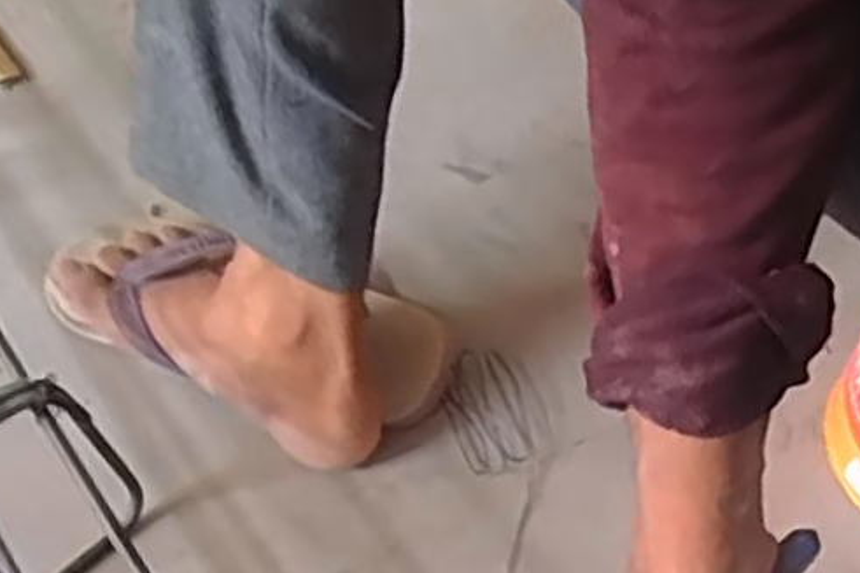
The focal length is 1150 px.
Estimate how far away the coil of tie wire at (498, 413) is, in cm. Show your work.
Edge pixels: (469, 348), (530, 468)
Real size ≈ 8.1 cm
Apparent size = √((530 - 469)² + (468 - 348)²) = 135 px
Distance = focal length × real size / apparent size = 1150 × 8.1 / 135 = 69.0 cm
